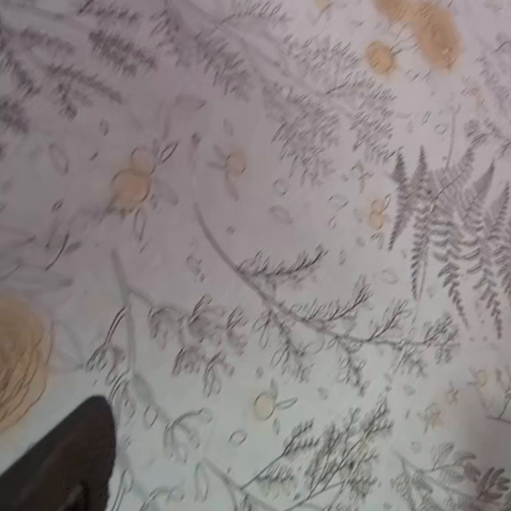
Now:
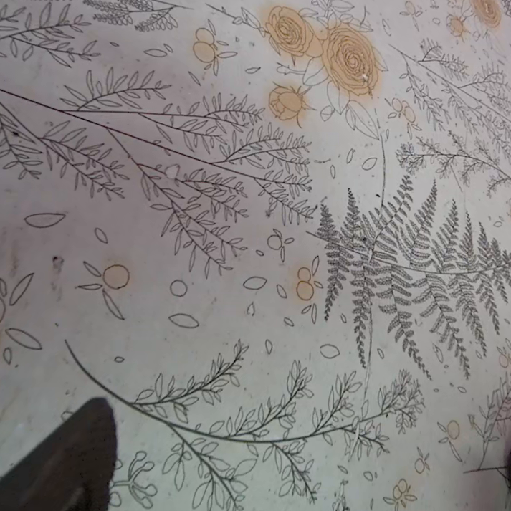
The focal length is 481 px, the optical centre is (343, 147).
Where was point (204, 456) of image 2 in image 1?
[284, 328]
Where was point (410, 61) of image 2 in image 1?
[486, 48]
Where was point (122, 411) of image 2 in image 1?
[228, 273]
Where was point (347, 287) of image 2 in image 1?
[410, 228]
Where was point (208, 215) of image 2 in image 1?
[308, 134]
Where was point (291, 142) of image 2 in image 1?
[380, 93]
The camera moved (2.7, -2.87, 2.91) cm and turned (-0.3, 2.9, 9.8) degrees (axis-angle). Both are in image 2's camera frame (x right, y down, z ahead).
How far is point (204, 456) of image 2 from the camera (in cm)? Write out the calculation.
Same point in image 1: (284, 328)
Lens distortion: small, but non-square pixels can throw off triangulation
Depth ~ 17.0 cm
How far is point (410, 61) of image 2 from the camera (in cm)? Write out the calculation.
Same point in image 1: (486, 48)
Lens distortion: small, but non-square pixels can throw off triangulation
Depth ~ 30.9 cm
